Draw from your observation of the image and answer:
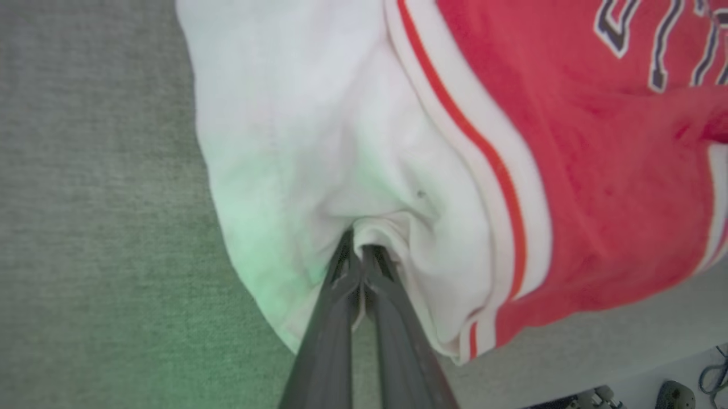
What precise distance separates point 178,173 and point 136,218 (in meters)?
0.018

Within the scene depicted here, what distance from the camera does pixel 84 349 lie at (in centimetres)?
8.6

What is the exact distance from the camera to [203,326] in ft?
0.318

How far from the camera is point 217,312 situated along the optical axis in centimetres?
9.7

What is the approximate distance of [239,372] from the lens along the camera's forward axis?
0.334 feet

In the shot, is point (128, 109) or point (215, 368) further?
point (215, 368)

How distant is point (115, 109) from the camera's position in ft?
0.253

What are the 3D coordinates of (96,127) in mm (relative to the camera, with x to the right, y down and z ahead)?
(-76, -20, 77)

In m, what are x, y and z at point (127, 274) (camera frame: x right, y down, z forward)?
(-0.075, 0.025, 0.086)

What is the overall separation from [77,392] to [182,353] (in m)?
0.037

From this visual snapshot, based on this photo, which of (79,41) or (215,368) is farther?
(215,368)

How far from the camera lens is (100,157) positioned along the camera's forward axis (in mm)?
78

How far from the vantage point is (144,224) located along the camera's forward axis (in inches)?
3.34

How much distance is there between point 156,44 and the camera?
3.09 inches

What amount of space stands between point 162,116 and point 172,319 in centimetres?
6.7

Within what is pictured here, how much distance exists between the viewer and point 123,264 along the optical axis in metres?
0.085

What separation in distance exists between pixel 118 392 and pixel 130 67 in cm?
10.7

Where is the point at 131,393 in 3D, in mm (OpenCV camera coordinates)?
(-81, 69, 93)

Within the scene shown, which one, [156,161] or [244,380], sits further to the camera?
[244,380]

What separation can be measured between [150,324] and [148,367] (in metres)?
0.016

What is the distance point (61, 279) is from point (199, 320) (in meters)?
0.042
